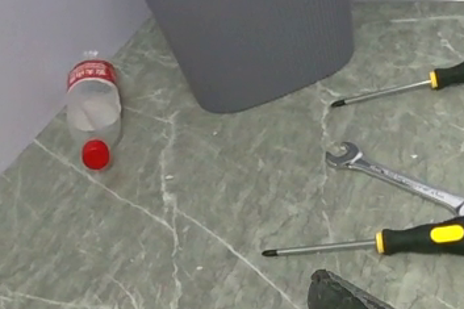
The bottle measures 0.073 m across.
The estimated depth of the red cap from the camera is 0.654 m.
